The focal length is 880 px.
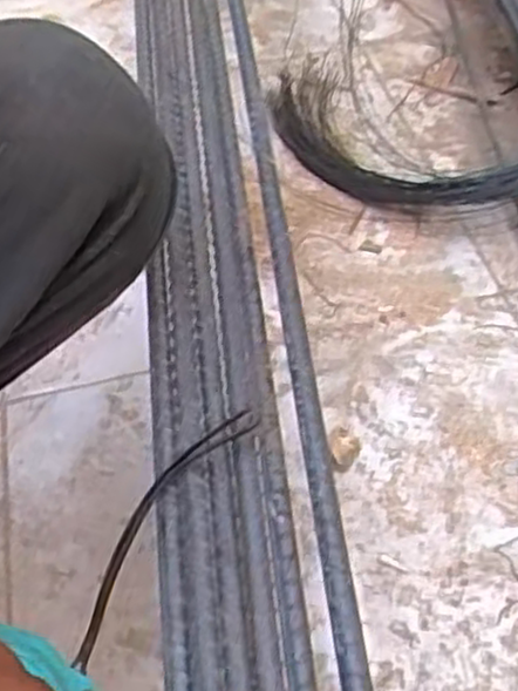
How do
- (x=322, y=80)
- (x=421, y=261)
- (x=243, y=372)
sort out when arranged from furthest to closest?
1. (x=322, y=80)
2. (x=421, y=261)
3. (x=243, y=372)

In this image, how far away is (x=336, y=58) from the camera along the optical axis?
0.93 meters

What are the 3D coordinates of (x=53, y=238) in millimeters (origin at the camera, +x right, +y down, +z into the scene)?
(-79, -41, 341)

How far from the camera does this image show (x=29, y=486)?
62.9 cm

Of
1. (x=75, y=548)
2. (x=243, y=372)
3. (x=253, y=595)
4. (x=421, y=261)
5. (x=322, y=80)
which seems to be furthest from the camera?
(x=322, y=80)

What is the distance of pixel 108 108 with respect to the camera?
336 mm

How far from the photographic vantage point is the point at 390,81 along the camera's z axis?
0.92 meters

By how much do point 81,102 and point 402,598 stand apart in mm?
365

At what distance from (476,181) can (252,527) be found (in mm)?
458

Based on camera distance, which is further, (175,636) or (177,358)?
(177,358)

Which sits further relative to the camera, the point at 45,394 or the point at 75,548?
the point at 45,394

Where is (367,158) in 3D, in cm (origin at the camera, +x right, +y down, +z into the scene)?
(10.3, -17.7, 82.5)

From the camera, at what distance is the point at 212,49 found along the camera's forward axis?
59.9 centimetres

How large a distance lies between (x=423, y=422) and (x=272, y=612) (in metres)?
0.32

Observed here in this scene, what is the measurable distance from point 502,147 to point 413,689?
1.768 ft

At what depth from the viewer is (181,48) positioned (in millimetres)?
605

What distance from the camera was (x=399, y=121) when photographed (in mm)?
879

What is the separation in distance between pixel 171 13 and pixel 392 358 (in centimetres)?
30.5

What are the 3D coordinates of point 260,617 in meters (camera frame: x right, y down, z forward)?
(0.001, 0.099, 0.327)

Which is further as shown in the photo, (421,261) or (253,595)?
(421,261)

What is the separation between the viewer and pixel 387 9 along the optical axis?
3.369 ft

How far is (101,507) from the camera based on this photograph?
2.014 ft

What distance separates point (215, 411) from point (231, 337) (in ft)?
0.15
